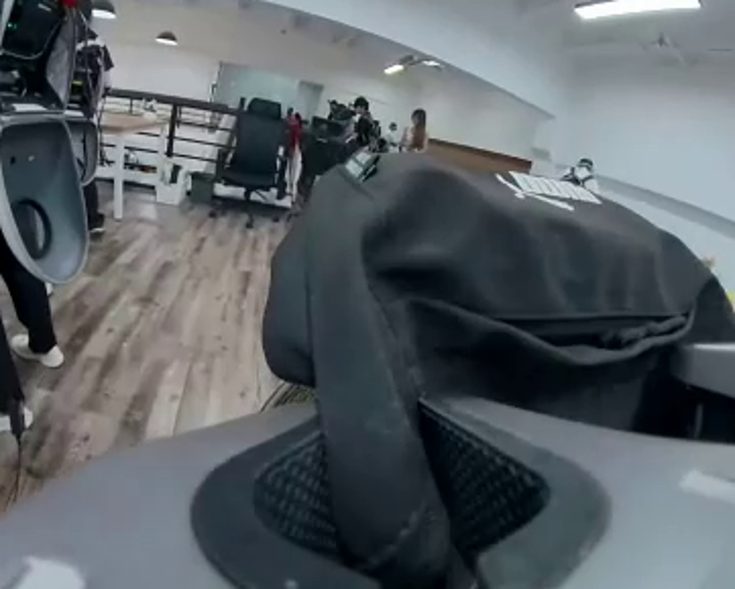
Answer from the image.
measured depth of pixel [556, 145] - 3.72 meters
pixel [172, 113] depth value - 2.57 meters
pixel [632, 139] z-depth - 2.68 meters
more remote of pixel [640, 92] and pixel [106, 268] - Pixel [640, 92]
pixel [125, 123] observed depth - 1.89 meters
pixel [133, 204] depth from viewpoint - 2.44 meters
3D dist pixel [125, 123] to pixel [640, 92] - 5.49 meters
